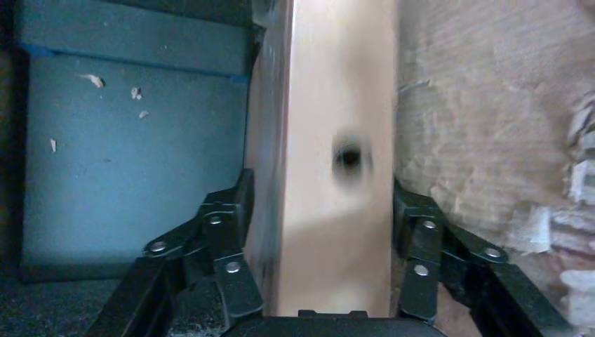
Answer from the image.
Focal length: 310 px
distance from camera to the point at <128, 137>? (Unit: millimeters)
Close to 258 mm.
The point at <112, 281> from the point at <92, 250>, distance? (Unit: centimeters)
3.2 cm
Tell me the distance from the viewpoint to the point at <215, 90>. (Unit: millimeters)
Roughly 276 mm.
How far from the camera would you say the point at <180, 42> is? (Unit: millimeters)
Around 254 mm.
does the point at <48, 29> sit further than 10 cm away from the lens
yes
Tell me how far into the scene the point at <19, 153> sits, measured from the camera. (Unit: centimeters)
The point at <19, 153> sits about 23.8 cm away.
